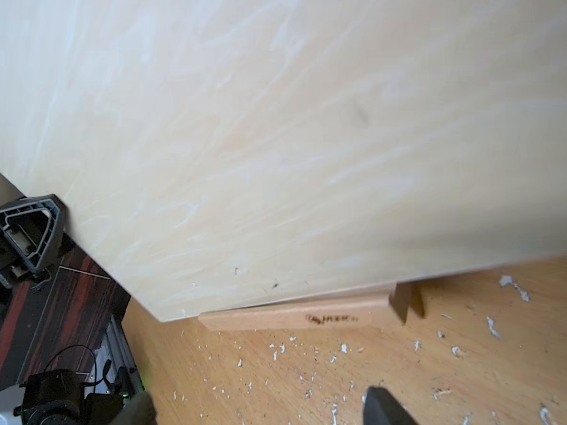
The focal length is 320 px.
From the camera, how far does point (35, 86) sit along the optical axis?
0.562ft

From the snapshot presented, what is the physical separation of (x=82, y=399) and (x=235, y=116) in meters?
0.52

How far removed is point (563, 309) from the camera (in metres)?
0.17

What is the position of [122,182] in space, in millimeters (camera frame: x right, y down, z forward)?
(-104, -18, 195)

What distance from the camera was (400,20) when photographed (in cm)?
8.9

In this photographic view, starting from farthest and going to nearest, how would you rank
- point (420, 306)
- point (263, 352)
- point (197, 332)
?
point (197, 332), point (263, 352), point (420, 306)

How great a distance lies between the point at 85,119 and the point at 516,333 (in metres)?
0.26

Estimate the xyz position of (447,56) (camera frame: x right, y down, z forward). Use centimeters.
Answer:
(4.2, -3.8, 9.0)

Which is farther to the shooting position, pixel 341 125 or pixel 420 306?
pixel 420 306

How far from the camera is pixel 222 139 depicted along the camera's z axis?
0.14 meters

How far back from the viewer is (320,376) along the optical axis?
255 millimetres

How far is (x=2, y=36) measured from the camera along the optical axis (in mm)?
158

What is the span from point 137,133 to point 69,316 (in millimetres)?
732

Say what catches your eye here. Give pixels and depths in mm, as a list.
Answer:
- light wooden base strip [303, 316]: 219 mm

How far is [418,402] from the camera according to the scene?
197mm

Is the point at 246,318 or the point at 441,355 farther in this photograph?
the point at 246,318

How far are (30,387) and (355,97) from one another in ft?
1.81

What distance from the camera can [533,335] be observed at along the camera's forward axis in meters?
0.17
